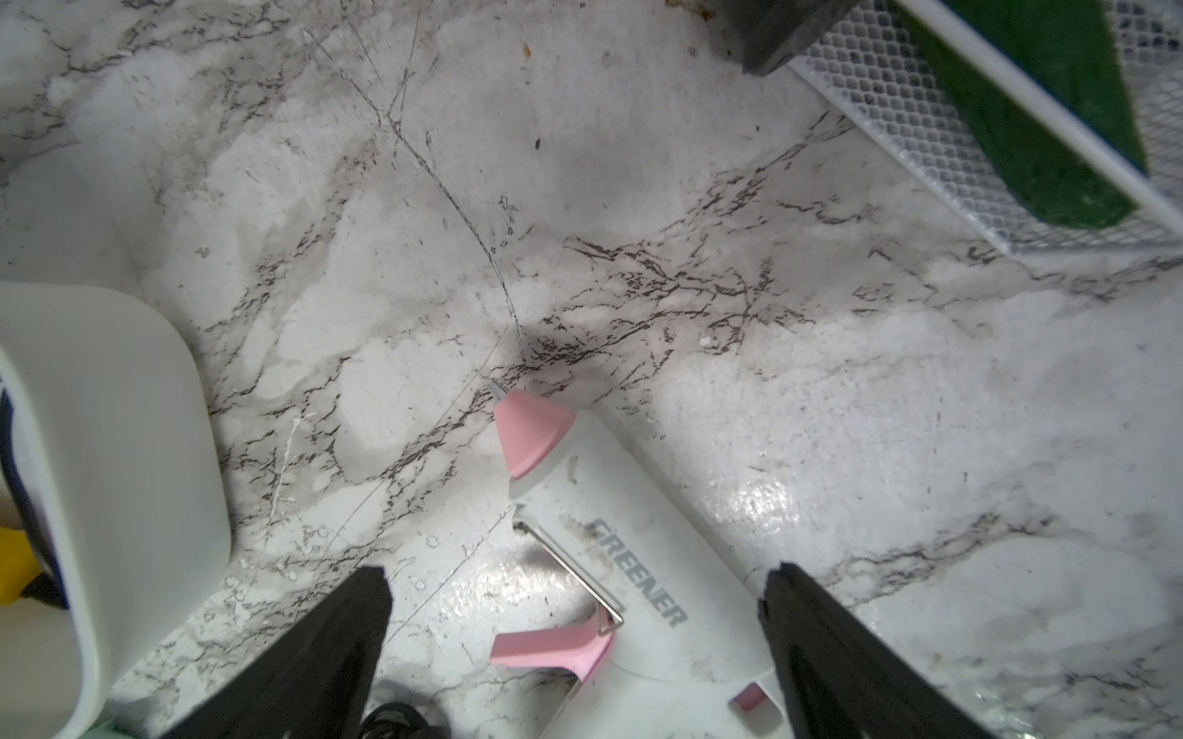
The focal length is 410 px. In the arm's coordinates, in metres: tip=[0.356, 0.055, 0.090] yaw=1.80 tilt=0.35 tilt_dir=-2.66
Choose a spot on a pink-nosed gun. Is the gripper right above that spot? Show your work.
Pink-nosed gun: at (615, 499)
Going straight down, the gripper lands at: (590, 509)
Offset right in the image ~ 0.008 m
Offset up in the image ~ 0.002 m
Image right, in the arm's axes = (cos(yaw), sin(yaw)) = (cos(1.80), sin(1.80)) = (-0.227, 0.974)
Image up, in the arm's axes = (-sin(yaw), cos(yaw)) = (-0.974, -0.227)
Move = offset right * image right + offset up * image up = 0.008 * (-0.227, 0.974) + 0.002 * (-0.974, -0.227) = (-0.004, 0.007) m
New position = tip + move = (0.356, 0.055) + (-0.004, 0.007) = (0.352, 0.062) m
Distance to move = sqrt((-0.004)**2 + 0.007**2) = 0.008 m
Lined up (within 0.02 m)? 0.008 < 0.02, so yes
